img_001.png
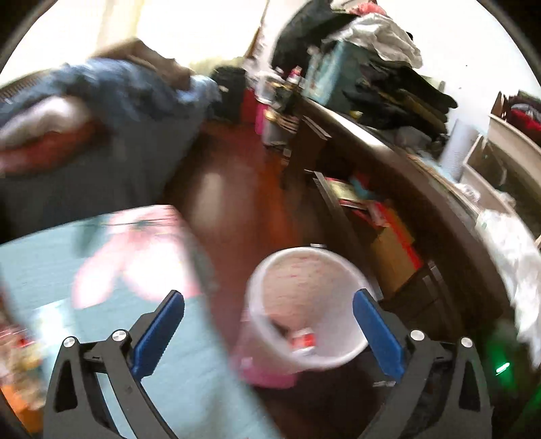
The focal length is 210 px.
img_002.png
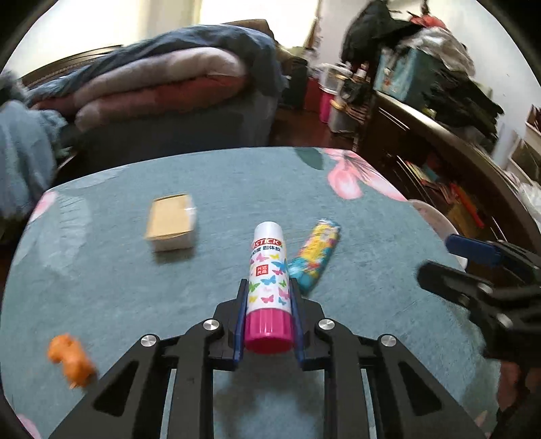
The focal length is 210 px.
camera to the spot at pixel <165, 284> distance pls Around 138 millimetres.
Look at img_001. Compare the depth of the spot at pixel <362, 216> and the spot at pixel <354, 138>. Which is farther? The spot at pixel <362, 216>.
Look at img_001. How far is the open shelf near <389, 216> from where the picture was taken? Around 494 millimetres.
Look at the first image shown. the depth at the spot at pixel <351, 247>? Around 549 millimetres.
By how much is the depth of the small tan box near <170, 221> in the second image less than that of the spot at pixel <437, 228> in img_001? 117 millimetres.
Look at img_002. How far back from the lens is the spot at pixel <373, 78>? Around 1066 millimetres.
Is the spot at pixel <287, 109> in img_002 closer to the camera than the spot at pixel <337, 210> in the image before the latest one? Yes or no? No.
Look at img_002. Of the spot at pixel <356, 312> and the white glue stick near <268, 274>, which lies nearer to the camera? The white glue stick near <268, 274>.
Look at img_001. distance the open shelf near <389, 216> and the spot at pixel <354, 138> Around 259 millimetres.
